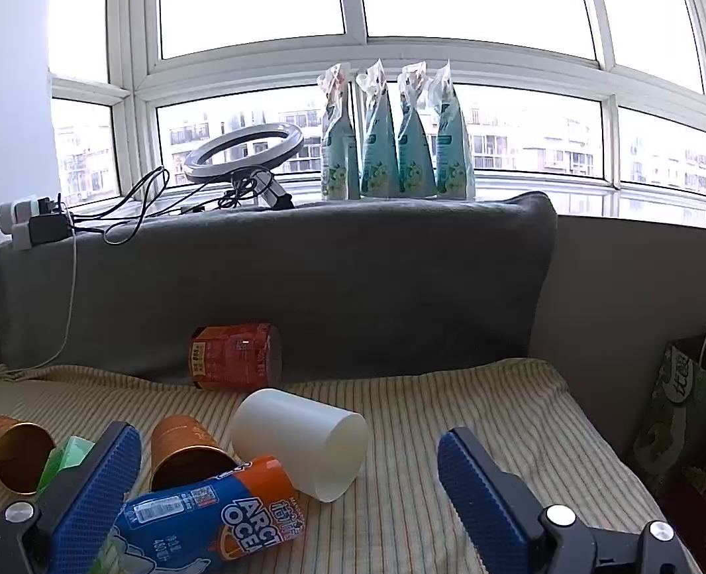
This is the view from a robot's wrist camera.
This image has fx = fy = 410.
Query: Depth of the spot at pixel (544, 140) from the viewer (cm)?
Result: 121.1cm.
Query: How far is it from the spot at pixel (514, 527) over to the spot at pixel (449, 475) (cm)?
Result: 3.6cm.
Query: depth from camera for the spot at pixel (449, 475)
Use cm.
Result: 10.3cm.
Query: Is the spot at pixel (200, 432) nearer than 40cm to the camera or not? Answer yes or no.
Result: Yes.
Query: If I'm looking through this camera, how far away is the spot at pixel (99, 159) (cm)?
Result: 100.1cm.
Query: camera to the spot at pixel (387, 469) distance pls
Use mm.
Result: 325mm.
